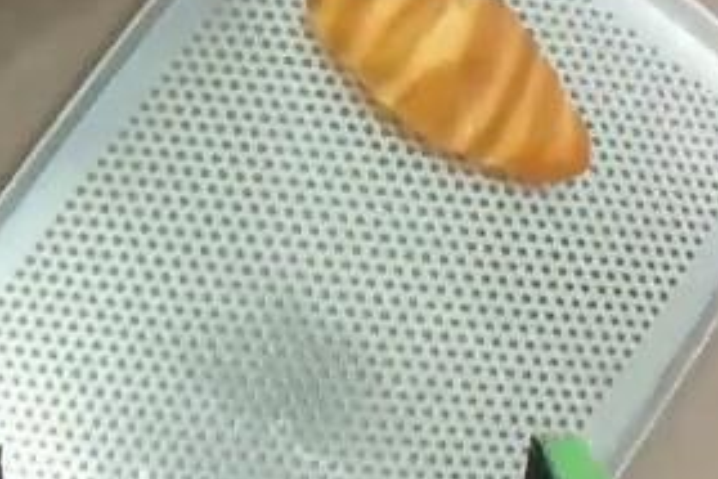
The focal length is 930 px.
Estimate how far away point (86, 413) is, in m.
0.414
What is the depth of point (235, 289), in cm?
42.0
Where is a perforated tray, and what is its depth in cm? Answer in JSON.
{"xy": [289, 379], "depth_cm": 41.5}
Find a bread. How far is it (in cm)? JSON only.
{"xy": [443, 70], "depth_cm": 38.1}
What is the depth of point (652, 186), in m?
0.422
